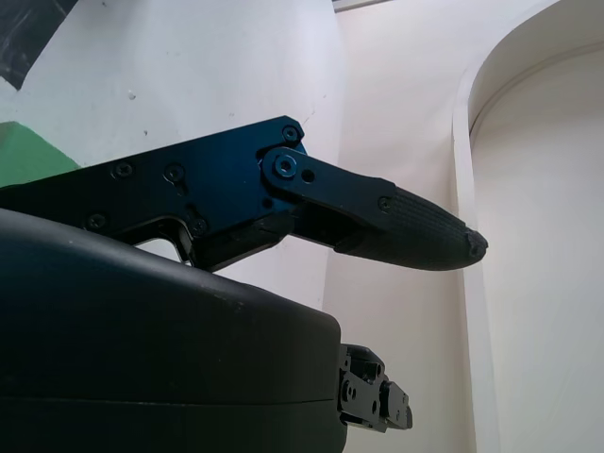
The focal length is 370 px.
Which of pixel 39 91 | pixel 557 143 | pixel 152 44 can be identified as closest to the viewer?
pixel 39 91

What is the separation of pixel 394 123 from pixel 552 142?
1.011 ft

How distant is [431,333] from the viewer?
0.608 m

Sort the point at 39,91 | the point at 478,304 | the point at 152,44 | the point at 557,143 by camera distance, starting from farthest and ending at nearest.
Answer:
the point at 557,143 > the point at 478,304 > the point at 152,44 > the point at 39,91

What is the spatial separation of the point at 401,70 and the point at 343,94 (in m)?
0.174

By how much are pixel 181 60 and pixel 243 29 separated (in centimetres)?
13.5

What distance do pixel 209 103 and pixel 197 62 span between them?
1.46 inches

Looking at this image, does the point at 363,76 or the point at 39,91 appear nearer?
the point at 39,91

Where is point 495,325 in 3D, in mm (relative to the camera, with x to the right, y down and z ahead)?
(304, 159, 602)

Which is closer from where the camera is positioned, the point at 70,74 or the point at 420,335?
the point at 70,74

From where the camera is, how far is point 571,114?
70.0 centimetres

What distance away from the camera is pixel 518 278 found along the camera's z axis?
2.024ft

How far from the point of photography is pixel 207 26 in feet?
1.168

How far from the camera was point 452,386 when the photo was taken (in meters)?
0.568

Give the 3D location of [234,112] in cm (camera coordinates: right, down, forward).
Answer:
(-8.1, -12.4, 40.1)

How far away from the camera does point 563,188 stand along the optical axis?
0.651 m

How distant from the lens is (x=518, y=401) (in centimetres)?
55.1

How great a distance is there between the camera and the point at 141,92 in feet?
0.902

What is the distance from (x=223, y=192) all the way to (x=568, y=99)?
0.854 m

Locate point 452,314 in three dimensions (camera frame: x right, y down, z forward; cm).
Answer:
(23.4, 14.2, 60.6)

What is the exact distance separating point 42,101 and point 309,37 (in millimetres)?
502

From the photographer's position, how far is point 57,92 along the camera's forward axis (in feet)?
0.701
